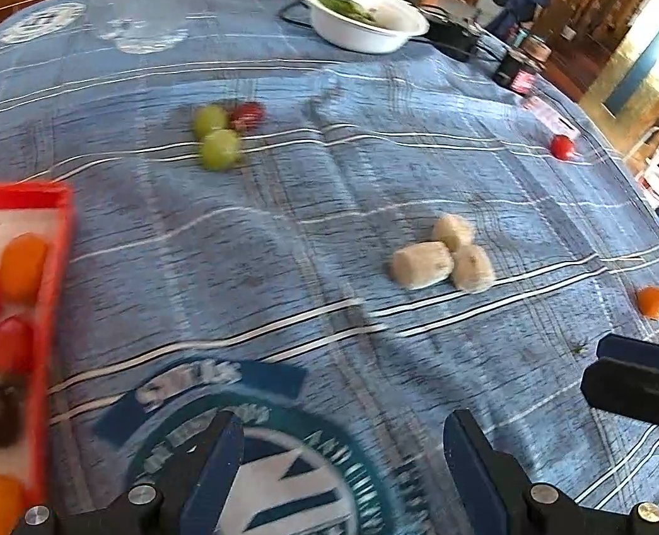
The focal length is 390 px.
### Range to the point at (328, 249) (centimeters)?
22.5

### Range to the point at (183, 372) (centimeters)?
16.4

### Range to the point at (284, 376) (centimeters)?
17.5

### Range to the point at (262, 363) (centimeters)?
17.6

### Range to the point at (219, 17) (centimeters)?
39.5

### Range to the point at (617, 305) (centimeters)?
26.2

